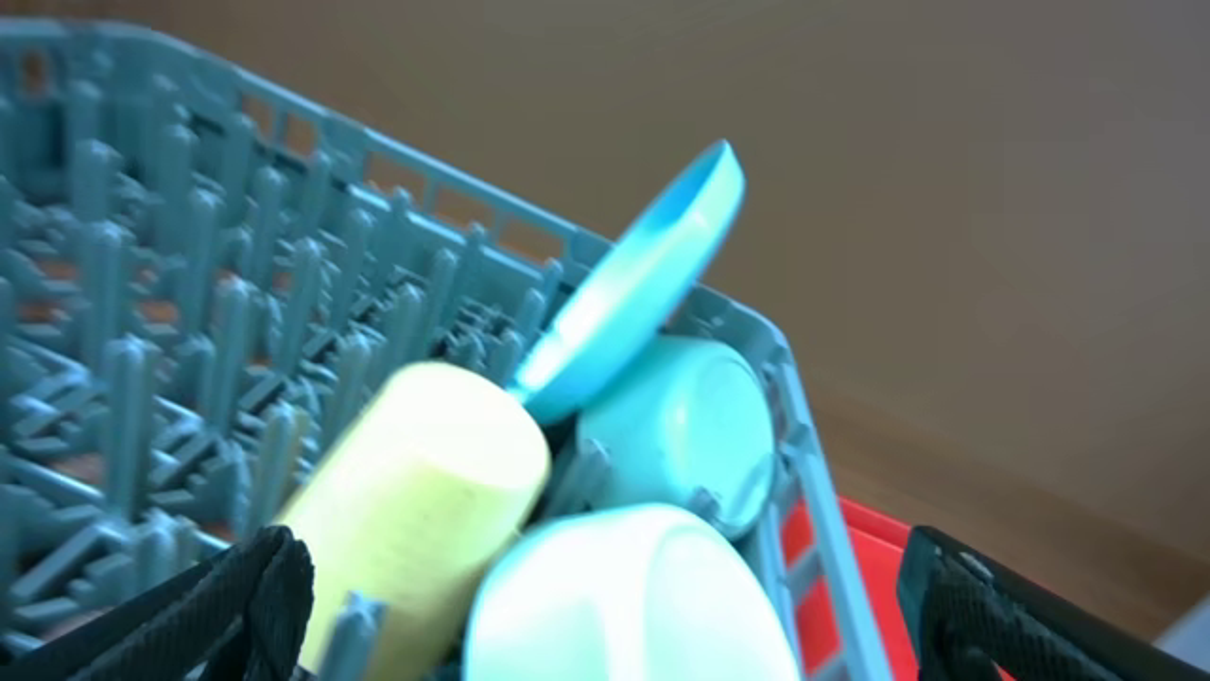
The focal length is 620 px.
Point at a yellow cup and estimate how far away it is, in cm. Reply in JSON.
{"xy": [413, 504], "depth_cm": 17.4}
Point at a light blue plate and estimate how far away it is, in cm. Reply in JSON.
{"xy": [628, 296], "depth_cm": 25.5}
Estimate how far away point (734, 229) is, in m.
0.581
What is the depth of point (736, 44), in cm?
50.8
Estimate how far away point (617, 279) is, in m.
0.388
